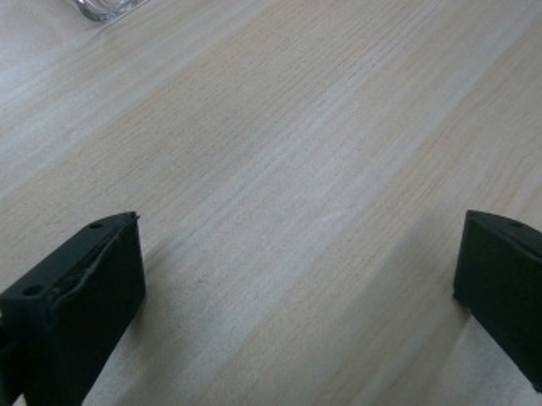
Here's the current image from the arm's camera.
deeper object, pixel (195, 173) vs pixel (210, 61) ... pixel (210, 61)
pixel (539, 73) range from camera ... 142 mm
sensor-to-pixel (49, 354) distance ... 57 mm
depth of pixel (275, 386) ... 94 mm
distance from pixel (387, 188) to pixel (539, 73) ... 84 mm
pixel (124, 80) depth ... 136 mm
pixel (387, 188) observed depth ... 119 mm
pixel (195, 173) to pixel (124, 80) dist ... 50 mm
